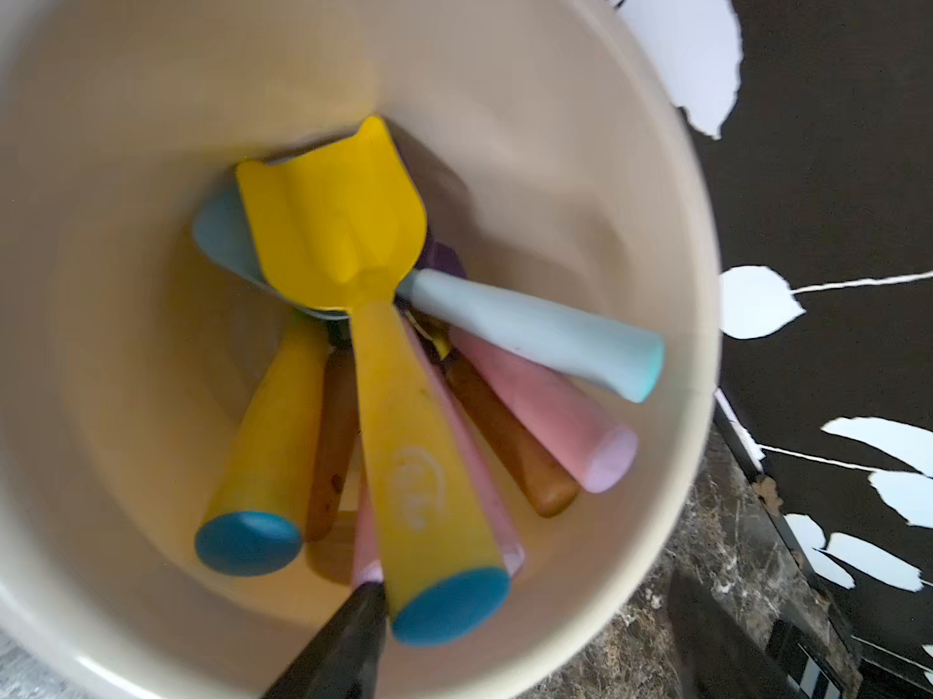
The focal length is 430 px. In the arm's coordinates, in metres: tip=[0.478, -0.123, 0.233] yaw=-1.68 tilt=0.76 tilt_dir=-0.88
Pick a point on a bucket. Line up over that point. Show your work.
Bucket: at (97, 93)
Where the gripper would land: (519, 594)
Gap right in the picture ≈ -0.081 m
Gap up in the picture ≈ 0.104 m
Picture right, in the arm's axes = (cos(yaw), sin(yaw)) = (cos(-1.68), sin(-1.68)) = (-0.109, -0.994)
Picture up, in the arm's axes = (-sin(yaw), cos(yaw)) = (0.994, -0.109)
Move = gap right × picture right + gap up × picture up = -0.081 × (-0.109, -0.994) + 0.104 × (0.994, -0.109) = (0.112, 0.069) m
Goal = tip + move = (0.478, -0.123) + (0.112, 0.069) = (0.590, -0.054) m
Length of the move = √(0.112² + 0.069²) = 0.132 m
Lined up before the move (within 0.02 m)? 0.132 ≥ 0.02, so no
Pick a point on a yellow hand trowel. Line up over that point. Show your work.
Yellow hand trowel: at (333, 206)
Where the gripper would land: (519, 594)
Gap right in the picture ≈ -0.019 m
Gap up in the picture ≈ 0.115 m
Picture right, in the arm's axes = (cos(yaw), sin(yaw)) = (cos(-1.68), sin(-1.68)) = (-0.109, -0.994)
Picture up, in the arm's axes = (-sin(yaw), cos(yaw)) = (0.994, -0.109)
Move = gap right × picture right + gap up × picture up = -0.019 × (-0.109, -0.994) + 0.115 × (0.994, -0.109) = (0.116, 0.006) m
Goal = tip + move = (0.478, -0.123) + (0.116, 0.006) = (0.594, -0.117) m
Length of the move = √(0.116² + 0.006²) = 0.116 m
Lined up before the move (within 0.02 m)? 0.116 ≥ 0.02, so no
